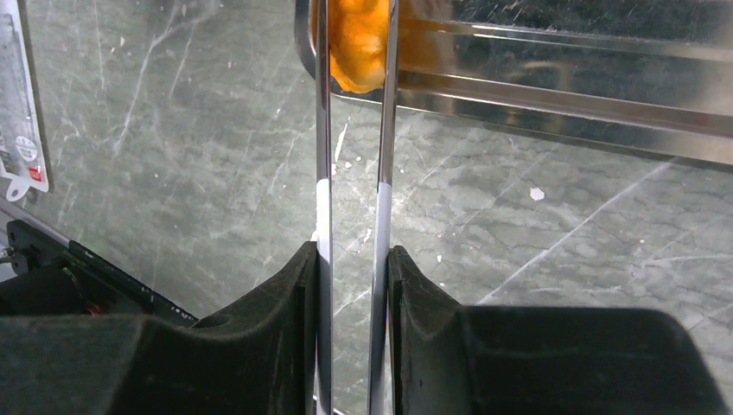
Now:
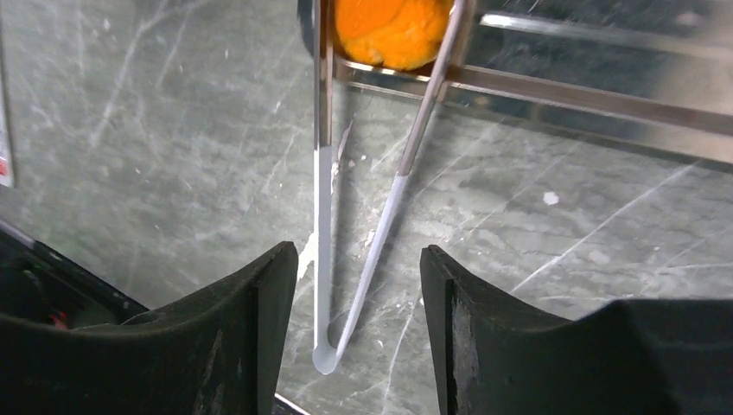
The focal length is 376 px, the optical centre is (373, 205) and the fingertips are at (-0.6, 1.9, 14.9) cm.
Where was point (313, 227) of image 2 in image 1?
[315, 225]
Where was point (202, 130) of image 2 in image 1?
[211, 136]
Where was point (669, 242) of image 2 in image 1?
[654, 235]
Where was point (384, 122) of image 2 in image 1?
[376, 124]
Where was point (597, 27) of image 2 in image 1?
[580, 33]
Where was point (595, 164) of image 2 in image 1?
[578, 160]
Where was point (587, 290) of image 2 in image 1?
[575, 282]
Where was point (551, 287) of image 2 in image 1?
[541, 279]
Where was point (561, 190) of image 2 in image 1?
[546, 186]
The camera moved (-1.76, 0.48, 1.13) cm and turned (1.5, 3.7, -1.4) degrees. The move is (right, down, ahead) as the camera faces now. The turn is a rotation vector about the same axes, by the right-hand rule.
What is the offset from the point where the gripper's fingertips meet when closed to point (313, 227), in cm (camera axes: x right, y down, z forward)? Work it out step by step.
Match in image 1: (315, 225)
Lens distortion: small
With the camera's turn undone = (315, 225) rotated by (-1.5, -3.7, 1.4) degrees = (289, 233)
Shift in x = 289 - 313 = -24 px
Pixels from centre = 289 - 373 = -84 px
Depth = (focal length * move right - pixels from centre * move ahead) / shift = (376 * (-1.76) - (-84) * 1.13) / (-24) = (-661.76 - (-94.92)) / (-24) = -566.84 / (-24) = 23.6 cm
Right of the camera = (x - centre x) * depth / focal length = (313 - 373) * 23.6 / 376 = -3.8 cm
Down from the camera = (y - centre y) * depth / focal length = (227 - 205) * 23.6 / 376 = 1.4 cm
Offset = (right, down, depth) - fingertips = (-3.8, 1.4, 23.6) - (-0.6, 1.9, 14.9) = (-3.2, -0.5, 8.7) cm
Between the fingers? no
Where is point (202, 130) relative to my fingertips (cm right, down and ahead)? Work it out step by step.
Match in image 1: (211, 136)
Lens distortion: small
With the camera's turn undone = (211, 136) rotated by (-1.5, -3.7, 1.4) degrees = (184, 140)
Shift in x = 184 - 202 = -18 px
Pixels from centre = 184 - 373 = -189 px
Depth = (focal length * move right - pixels from centre * move ahead) / shift = (376 * (-1.76) - (-189) * 1.13) / (-18) = (-661.76 - (-213.57)) / (-18) = -448.19 / (-18) = 24.9 cm
Right of the camera = (x - centre x) * depth / focal length = (202 - 373) * 24.9 / 376 = -11.3 cm
Down from the camera = (y - centre y) * depth / focal length = (130 - 205) * 24.9 / 376 = -5.0 cm
Offset = (right, down, depth) - fingertips = (-11.3, -5.0, 24.9) - (-0.6, 1.9, 14.9) = (-10.7, -6.9, 10.0) cm
Between the fingers? no
